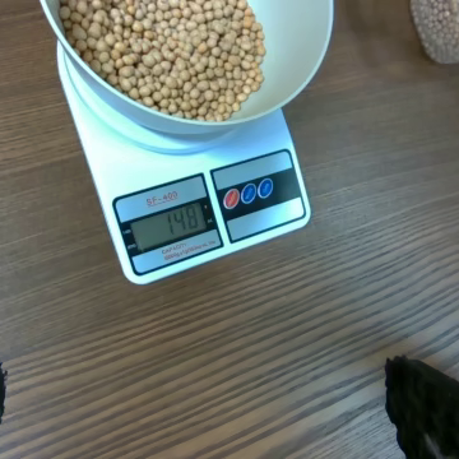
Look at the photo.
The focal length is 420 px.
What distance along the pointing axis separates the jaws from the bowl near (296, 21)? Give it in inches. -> 9 in
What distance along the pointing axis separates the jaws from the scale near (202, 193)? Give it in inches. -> 8 in
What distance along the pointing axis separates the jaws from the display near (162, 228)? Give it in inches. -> 7 in
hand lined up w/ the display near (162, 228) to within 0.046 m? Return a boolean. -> False
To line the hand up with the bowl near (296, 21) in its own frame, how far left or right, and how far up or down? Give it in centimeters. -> Right by 6 cm and up by 8 cm
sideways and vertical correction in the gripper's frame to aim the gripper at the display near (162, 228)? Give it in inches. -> Left by 1 in and down by 2 in
